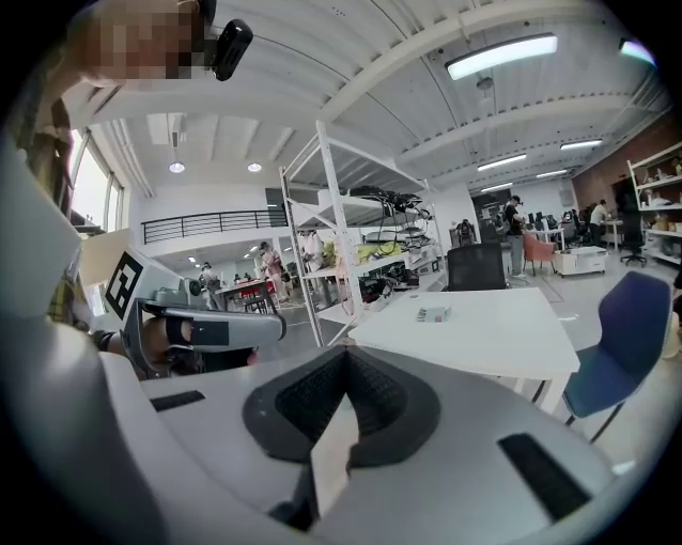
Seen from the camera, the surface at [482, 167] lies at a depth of 2559 millimeters.
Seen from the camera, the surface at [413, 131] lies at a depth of 2057 millimeters.
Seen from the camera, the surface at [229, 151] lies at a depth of 4366 millimeters.
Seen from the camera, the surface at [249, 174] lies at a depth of 5760 millimeters.
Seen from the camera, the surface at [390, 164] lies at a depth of 2457 millimeters.
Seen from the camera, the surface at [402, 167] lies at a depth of 2796 millimeters.
